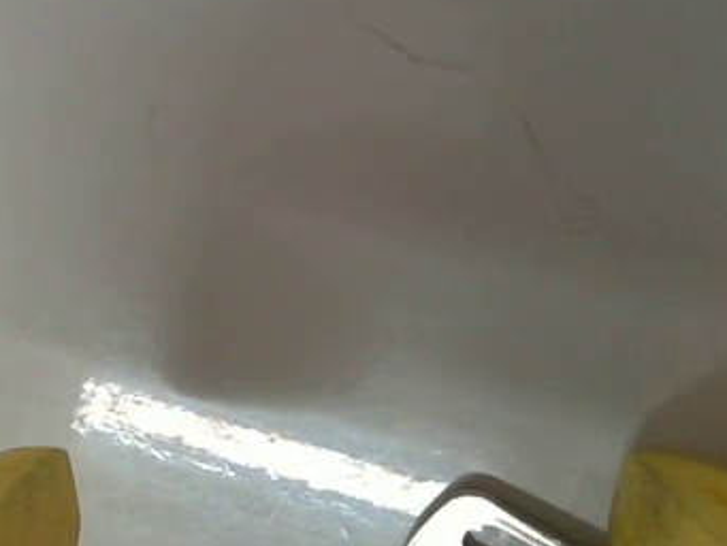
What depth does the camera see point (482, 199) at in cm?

~8.8 centimetres

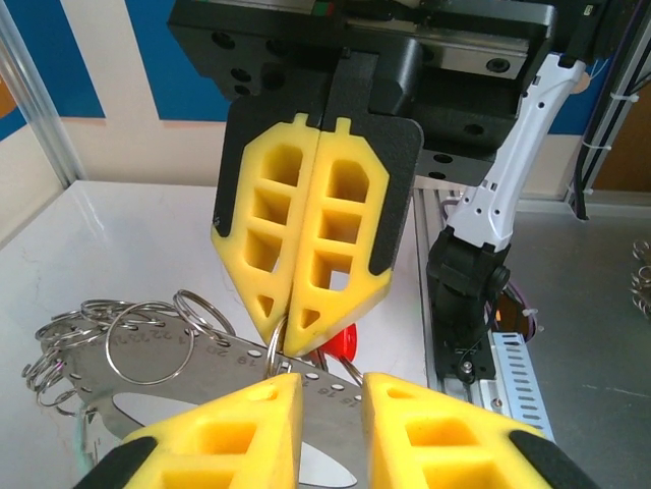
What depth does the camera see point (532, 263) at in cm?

~63.2 centimetres

